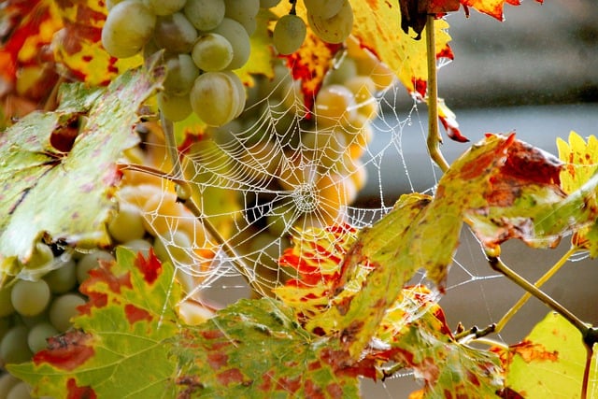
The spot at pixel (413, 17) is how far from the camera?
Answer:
41.8 centimetres
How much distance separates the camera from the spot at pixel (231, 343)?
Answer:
44.3 centimetres
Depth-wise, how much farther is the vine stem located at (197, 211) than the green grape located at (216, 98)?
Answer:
7.0 centimetres
